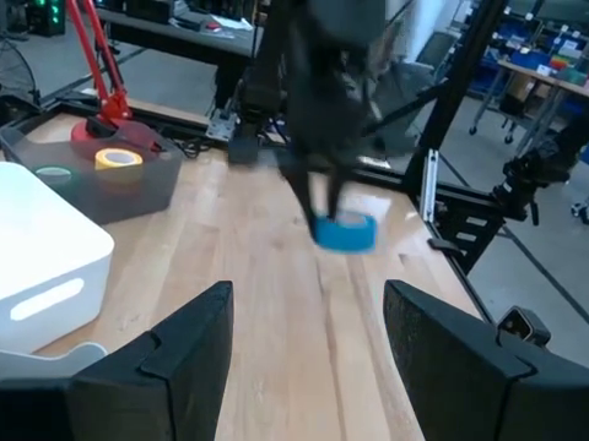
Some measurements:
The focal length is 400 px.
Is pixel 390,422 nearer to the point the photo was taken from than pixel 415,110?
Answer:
yes
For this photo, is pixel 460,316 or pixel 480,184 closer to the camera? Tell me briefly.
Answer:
Pixel 460,316, by the look of it.
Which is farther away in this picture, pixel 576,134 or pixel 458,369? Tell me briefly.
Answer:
My answer is pixel 576,134.
